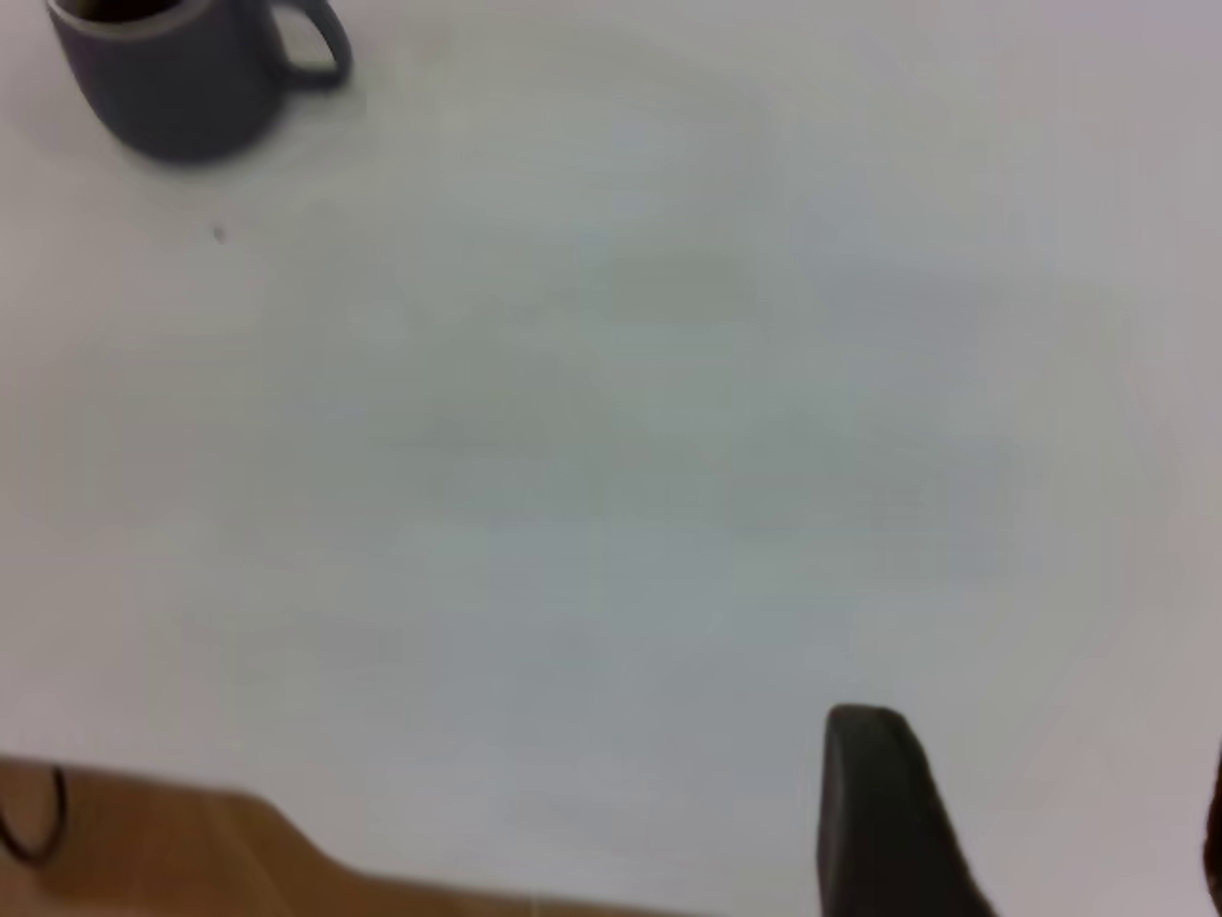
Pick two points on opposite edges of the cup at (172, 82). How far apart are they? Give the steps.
Actual span ~ 12.6 cm
Opposite edges: (77, 82), (348, 82)
Apparent span = 348 - 77 = 271 px
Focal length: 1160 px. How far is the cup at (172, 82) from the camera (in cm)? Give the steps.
Depth = focal length * actual span / apparent span = 1160 * 12.6 / 271 = 53.9 cm
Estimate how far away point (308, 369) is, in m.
0.529
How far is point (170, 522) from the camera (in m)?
0.502
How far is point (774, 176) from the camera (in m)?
0.568
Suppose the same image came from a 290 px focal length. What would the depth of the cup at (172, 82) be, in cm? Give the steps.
Depth = focal length * actual span / apparent span = 290 * 12.6 / 271 = 13.5 cm
